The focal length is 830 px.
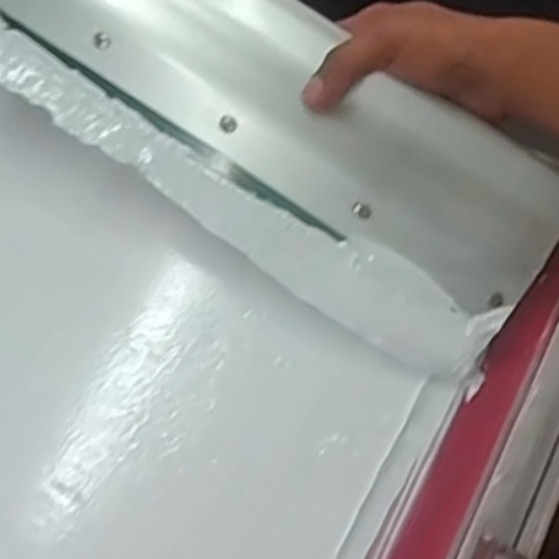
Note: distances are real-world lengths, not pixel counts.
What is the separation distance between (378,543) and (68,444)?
0.198 meters

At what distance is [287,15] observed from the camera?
1.618 ft

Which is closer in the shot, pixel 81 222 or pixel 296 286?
pixel 296 286

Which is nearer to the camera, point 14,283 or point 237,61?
point 237,61

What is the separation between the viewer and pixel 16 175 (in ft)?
1.895

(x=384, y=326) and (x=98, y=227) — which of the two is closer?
(x=384, y=326)

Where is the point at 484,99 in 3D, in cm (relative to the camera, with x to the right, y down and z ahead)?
(12.2, -10.6, 48.4)

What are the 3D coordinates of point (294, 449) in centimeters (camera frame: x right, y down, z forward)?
(1.0, 10.4, 52.0)

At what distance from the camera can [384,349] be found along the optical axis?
514mm

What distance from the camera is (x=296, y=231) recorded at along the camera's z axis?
1.683 ft

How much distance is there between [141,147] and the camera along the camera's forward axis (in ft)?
1.698

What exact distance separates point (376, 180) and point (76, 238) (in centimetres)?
21.0

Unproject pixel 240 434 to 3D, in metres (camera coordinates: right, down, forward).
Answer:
(-0.024, 0.096, 0.522)

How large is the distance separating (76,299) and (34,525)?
142 millimetres

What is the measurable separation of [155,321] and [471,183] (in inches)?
8.62

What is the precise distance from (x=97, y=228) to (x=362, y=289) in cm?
18.8

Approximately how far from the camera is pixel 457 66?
0.468m

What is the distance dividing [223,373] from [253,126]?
6.13 inches

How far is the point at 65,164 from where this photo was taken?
57.6 cm

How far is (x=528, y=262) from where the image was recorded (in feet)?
1.625

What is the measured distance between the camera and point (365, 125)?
0.498 meters
